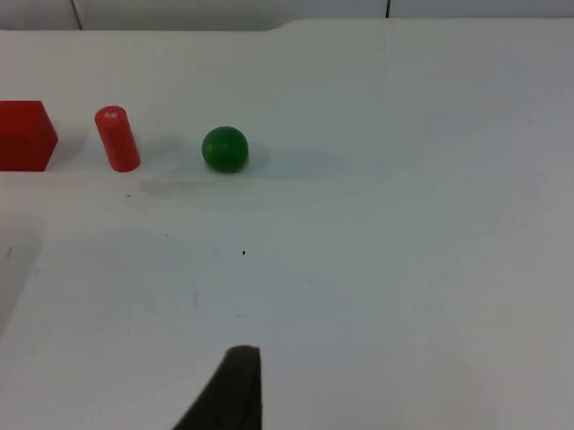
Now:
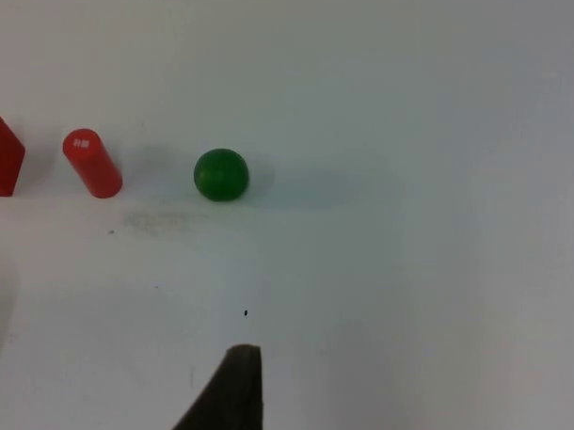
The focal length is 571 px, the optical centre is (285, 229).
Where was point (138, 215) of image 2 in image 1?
[153, 184]
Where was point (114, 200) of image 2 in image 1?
[132, 174]
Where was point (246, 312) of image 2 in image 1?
[243, 252]
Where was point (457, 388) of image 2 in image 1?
[430, 306]
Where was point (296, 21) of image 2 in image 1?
[289, 52]
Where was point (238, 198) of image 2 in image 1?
[239, 171]
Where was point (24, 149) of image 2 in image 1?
[57, 138]
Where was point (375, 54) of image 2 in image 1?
[355, 74]
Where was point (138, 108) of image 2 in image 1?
[155, 111]
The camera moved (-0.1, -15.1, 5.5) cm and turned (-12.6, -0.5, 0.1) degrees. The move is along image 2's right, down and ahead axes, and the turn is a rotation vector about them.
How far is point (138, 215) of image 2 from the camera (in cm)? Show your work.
Match in image 1: (153, 184)
Lens distortion: small
Corrected for the turn = (153, 184) rotated by (12.6, 0.5, -0.1) degrees = (153, 54)
Parallax in y = 54 - 215 = -161 px
Pixels from centre = 54 - 229 = -175 px
Depth = (focal length × move down - pixels from centre × move ahead) / parallax = (571 × (-15.1) - (-175) × 5.5) / (-161) = (-8622.1 - (-962.5)) / (-161) = -7659.6 / (-161) = 47.6 cm
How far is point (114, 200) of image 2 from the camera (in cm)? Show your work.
Match in image 1: (132, 174)
Lens distortion: small
Corrected for the turn = (132, 174) rotated by (12.6, 0.5, -0.1) degrees = (130, 43)
Parallax in y = 43 - 200 = -157 px
Pixels from centre = 43 - 229 = -186 px
Depth = (focal length × move down - pixels from centre × move ahead) / parallax = (571 × (-15.1) - (-186) × 5.5) / (-157) = (-8622.1 - (-1023)) / (-157) = -7599.1 / (-157) = 48.4 cm
